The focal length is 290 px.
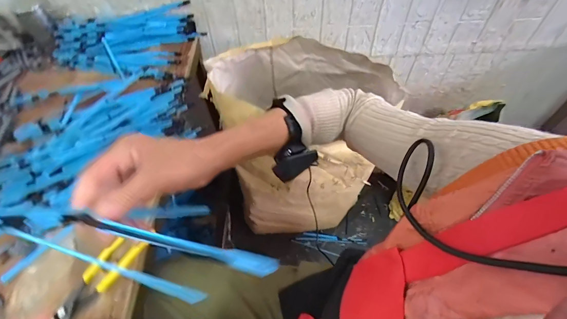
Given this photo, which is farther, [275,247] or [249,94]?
[275,247]

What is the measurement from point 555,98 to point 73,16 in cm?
150.7

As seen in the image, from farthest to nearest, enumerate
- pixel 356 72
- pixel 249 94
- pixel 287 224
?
pixel 287 224
pixel 249 94
pixel 356 72

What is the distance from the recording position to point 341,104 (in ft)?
1.361

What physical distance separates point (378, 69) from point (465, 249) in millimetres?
591

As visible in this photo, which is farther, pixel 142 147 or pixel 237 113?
pixel 237 113

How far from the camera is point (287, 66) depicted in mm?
856

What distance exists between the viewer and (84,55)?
77.0 centimetres

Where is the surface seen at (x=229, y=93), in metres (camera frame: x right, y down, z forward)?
(-0.165, -0.203, 0.902)

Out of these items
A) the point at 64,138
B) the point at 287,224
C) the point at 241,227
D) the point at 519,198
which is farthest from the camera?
the point at 241,227

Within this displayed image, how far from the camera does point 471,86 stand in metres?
0.954

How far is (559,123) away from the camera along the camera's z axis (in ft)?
3.556

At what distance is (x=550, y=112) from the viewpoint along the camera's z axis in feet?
3.409

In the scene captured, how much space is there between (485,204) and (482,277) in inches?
1.93

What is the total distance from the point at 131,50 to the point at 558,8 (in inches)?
43.14

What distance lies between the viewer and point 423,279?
0.228m

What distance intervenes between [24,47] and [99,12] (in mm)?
228

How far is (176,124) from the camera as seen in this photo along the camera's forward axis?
0.615m

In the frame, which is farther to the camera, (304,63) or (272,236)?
(272,236)

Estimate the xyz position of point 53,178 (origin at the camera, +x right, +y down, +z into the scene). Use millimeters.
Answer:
(-406, 34, 519)

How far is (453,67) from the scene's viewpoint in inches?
35.17

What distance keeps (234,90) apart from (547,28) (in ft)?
2.837

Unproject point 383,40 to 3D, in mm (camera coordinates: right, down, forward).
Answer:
(292, -347, 857)
